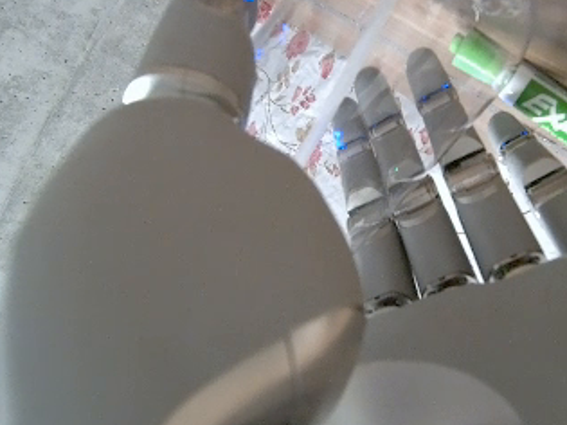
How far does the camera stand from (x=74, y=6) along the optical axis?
2.363 ft

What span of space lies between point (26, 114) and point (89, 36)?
16.2 centimetres

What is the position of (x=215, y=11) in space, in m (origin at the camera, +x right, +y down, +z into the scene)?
(-0.013, -0.038, 0.086)

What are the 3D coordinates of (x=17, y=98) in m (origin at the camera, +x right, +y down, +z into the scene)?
(-0.421, -0.175, 0.764)

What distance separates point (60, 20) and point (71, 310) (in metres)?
0.807

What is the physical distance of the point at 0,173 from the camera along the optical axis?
32.67 inches

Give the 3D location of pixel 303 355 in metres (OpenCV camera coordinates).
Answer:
(0.003, 0.015, 0.046)

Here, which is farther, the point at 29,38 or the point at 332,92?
the point at 29,38

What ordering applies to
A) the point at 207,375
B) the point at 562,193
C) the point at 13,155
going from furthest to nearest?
the point at 13,155
the point at 562,193
the point at 207,375

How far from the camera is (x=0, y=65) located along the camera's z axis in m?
0.724

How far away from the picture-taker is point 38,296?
1.87 inches

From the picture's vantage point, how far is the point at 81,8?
2.383 ft

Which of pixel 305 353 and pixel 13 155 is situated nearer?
pixel 305 353

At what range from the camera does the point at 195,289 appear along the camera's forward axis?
0.048 metres

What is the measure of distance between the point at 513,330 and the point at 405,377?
0.017m

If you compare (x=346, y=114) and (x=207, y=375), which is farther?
(x=346, y=114)

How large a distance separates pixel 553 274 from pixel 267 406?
1.88 inches

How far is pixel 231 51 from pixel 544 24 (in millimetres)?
110

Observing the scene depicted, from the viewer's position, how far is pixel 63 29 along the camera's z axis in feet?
2.407

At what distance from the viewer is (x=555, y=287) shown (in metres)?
0.056

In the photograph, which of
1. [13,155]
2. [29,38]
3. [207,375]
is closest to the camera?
[207,375]

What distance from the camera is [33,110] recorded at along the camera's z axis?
0.790 meters

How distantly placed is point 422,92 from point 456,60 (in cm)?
1.3
